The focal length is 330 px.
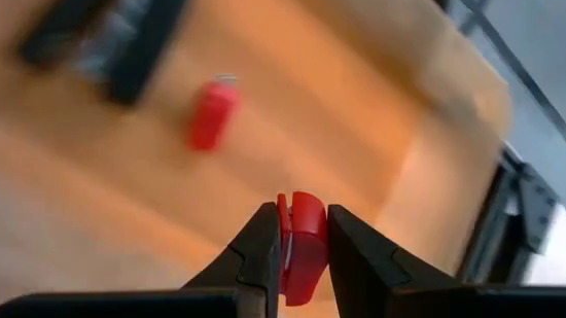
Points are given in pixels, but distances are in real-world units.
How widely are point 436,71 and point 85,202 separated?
0.781 feet

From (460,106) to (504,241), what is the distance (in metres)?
0.140

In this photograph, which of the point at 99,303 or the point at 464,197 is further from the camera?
the point at 464,197

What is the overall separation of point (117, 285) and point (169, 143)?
0.082 m

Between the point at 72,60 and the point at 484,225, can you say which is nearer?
the point at 72,60

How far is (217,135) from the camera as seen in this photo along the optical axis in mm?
188

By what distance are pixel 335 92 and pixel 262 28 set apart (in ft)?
0.222

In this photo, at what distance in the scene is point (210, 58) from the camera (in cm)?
20.1

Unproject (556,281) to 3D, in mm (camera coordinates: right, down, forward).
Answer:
(295, 133, 364)

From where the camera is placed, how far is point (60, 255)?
16.6cm

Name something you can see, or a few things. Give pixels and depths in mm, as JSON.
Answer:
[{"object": "small red stapler", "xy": [298, 244], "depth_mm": 93}]

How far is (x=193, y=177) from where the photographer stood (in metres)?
0.196

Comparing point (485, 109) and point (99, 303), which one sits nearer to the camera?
point (99, 303)

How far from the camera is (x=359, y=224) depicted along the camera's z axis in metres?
0.089

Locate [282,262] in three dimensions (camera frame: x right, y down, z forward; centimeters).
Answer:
(0.0, 2.9, 9.4)

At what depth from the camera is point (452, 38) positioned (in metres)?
0.213

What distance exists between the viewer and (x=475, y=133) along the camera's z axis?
0.847 feet

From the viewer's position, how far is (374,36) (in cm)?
23.7
